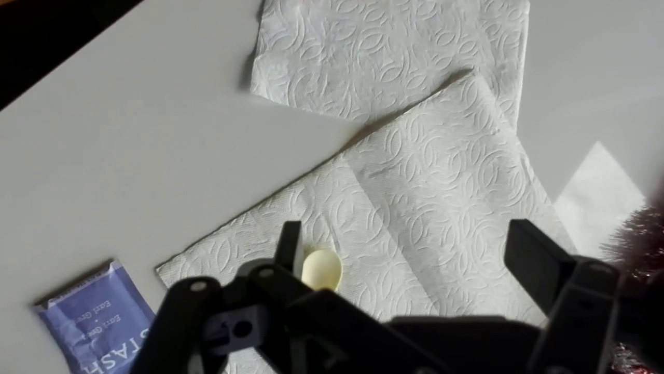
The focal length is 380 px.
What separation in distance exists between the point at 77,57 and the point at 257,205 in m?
0.17

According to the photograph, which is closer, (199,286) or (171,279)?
(199,286)

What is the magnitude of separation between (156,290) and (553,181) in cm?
40.6

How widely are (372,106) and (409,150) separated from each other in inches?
2.13

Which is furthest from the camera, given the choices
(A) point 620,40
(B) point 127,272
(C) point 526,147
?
(A) point 620,40

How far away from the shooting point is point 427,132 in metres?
0.37

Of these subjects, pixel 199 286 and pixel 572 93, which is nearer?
pixel 199 286

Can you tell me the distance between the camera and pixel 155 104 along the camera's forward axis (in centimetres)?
30.0

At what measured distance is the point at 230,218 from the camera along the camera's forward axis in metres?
0.31

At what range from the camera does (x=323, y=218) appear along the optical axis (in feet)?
1.10

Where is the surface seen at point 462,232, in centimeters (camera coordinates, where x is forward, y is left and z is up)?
(37.5, -12.5, -4.2)

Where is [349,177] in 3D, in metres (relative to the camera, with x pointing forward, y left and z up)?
(0.345, -0.013, 0.011)

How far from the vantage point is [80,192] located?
0.928 feet

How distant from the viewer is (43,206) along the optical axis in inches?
10.87

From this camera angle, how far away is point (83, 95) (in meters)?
0.28

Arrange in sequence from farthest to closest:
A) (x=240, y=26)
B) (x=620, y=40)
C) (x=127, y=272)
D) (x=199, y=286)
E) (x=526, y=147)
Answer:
(x=620, y=40), (x=526, y=147), (x=240, y=26), (x=127, y=272), (x=199, y=286)

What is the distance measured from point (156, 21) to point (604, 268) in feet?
1.08

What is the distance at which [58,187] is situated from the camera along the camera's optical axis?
0.28m

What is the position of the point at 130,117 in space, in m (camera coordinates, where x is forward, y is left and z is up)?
(0.294, 0.158, 0.056)

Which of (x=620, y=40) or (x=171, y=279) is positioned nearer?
(x=171, y=279)

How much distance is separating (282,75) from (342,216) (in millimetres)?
135

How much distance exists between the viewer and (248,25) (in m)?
0.32

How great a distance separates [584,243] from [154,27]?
48.1 cm
